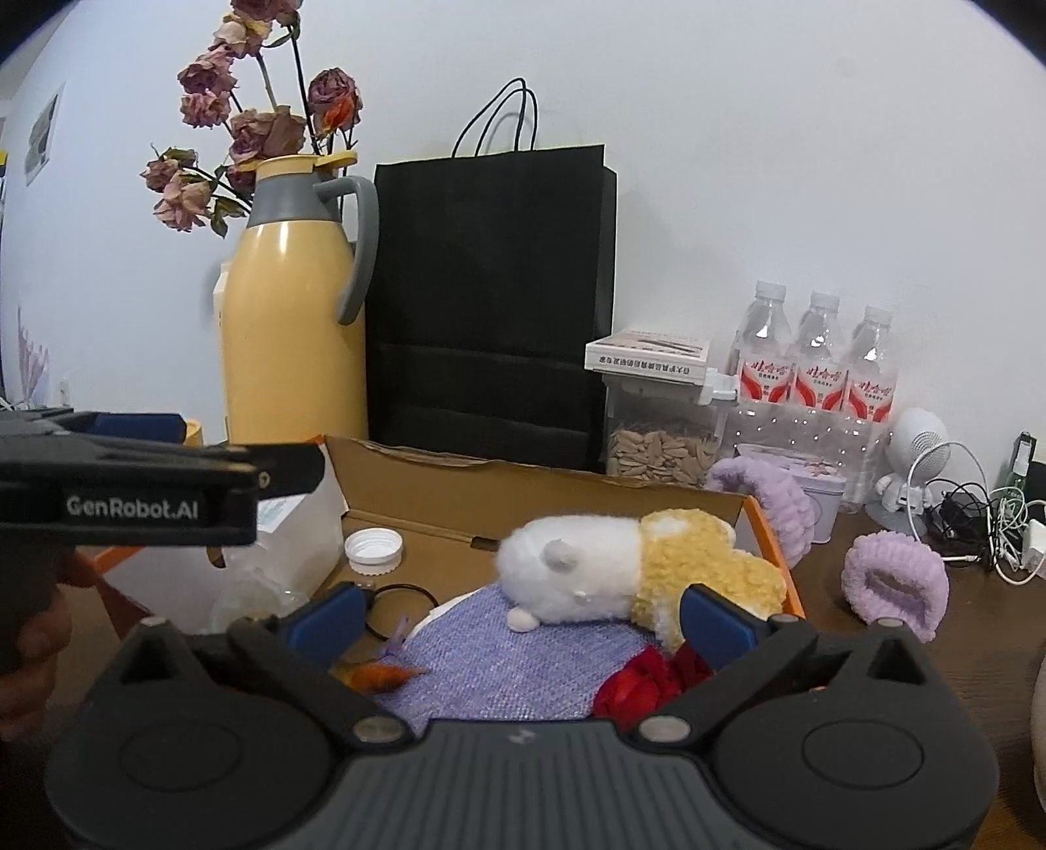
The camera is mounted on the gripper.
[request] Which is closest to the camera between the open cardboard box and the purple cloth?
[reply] Should be the purple cloth.
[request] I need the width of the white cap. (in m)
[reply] roughly 0.040 m
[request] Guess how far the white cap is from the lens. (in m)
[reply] I'd estimate 0.322 m.
